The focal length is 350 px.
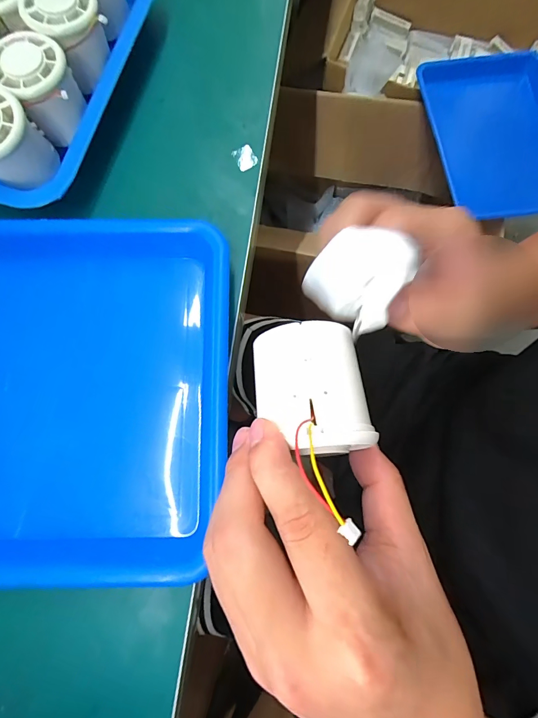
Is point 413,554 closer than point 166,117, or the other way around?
point 413,554

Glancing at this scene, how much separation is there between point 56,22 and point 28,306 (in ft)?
0.703

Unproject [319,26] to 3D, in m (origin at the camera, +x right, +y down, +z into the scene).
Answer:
(0.136, -0.905, 0.909)

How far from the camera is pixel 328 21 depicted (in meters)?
0.902

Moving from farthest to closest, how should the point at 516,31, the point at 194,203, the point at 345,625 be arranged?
the point at 516,31
the point at 194,203
the point at 345,625

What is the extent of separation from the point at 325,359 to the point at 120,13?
375 mm

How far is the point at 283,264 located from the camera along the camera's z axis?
0.636 metres

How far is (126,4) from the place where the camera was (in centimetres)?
30.2

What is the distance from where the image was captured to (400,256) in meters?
0.148

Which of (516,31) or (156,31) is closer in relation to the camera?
(156,31)

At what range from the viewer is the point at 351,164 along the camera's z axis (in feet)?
2.501

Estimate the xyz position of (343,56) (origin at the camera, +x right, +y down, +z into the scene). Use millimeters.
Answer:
(177, -715, 793)

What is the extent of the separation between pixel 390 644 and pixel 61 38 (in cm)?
41.0

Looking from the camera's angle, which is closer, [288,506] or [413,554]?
[288,506]

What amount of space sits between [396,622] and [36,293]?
0.306 meters

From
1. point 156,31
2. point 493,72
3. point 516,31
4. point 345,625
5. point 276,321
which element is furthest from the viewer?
point 516,31

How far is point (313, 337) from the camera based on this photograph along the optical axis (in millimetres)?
160

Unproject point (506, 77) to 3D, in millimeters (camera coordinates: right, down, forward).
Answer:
(462, -550, 663)

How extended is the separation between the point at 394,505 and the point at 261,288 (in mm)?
546

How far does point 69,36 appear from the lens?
255 millimetres

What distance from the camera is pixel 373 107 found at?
2.184 feet

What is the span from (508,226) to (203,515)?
66.6 cm

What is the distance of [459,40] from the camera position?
0.822 meters
